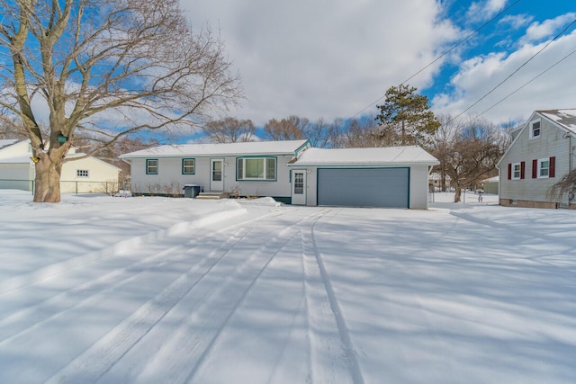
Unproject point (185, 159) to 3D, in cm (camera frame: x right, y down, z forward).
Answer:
(-652, -207, 1647)

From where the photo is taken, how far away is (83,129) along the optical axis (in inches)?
403

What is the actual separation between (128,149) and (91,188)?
694 inches

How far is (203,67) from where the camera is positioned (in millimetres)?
9492

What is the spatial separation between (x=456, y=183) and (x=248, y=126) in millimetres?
26110

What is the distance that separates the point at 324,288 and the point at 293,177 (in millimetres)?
11973

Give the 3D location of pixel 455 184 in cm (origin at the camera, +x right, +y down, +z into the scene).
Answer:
(1523, -65, 2341)

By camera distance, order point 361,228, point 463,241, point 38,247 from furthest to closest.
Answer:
point 361,228 > point 463,241 > point 38,247

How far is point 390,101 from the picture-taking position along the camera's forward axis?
2541 cm

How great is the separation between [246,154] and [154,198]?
568 cm

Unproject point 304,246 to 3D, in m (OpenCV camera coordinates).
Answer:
(0.31, 1.03, 4.82)

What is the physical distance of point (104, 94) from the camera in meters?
8.52

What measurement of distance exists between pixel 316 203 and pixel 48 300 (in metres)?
12.5

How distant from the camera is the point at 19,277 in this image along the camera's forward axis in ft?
9.03

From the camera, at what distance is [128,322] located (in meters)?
2.20

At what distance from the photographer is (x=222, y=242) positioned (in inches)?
193

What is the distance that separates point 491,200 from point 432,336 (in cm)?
2975

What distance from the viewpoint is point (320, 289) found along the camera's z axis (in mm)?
2930

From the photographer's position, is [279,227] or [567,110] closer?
[279,227]

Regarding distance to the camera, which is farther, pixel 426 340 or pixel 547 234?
pixel 547 234

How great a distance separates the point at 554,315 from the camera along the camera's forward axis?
2377 millimetres

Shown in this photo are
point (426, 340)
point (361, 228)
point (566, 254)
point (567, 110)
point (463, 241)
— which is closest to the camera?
point (426, 340)

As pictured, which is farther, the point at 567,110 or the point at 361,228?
the point at 567,110
